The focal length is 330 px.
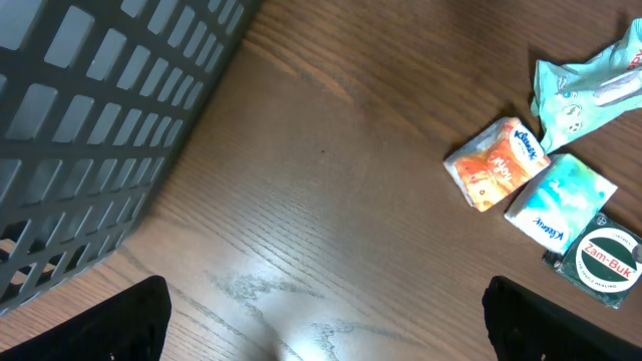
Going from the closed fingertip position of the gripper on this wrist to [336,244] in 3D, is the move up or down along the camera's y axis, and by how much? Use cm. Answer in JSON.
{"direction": "down", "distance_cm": 2.7}

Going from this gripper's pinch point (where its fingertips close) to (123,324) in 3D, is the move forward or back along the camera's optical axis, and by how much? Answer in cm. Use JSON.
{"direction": "back", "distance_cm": 2.1}

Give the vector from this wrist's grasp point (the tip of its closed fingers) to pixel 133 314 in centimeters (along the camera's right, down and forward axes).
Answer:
(-4.5, -0.1, -1.7)

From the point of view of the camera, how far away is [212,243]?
1.063 feet

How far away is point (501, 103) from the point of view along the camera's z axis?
0.304 m

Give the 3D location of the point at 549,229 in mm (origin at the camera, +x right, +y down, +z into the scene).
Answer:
(192, 41, 275)

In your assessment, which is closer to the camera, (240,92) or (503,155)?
(503,155)

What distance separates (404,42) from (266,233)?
0.226 meters

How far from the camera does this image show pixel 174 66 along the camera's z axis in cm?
21.9

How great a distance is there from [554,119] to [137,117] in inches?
12.74

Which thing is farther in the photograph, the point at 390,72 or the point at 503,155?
the point at 390,72

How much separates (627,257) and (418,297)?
0.585 ft

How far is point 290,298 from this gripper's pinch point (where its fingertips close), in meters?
0.242

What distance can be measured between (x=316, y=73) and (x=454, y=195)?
17.6cm

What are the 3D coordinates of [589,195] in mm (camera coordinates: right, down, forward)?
(224, 11, 271)

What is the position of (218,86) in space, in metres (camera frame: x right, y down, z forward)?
(-0.103, -0.093, 0.319)

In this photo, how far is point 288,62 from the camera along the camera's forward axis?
0.315m

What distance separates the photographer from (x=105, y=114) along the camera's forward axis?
7.12 inches

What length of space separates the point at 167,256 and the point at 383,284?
0.218 m

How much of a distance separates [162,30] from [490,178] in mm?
264

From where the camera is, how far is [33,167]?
151 millimetres

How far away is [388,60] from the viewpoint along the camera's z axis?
0.309 meters

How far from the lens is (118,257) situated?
33.0 cm

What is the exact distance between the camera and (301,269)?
1.047 feet

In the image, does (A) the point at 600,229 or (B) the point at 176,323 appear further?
(B) the point at 176,323
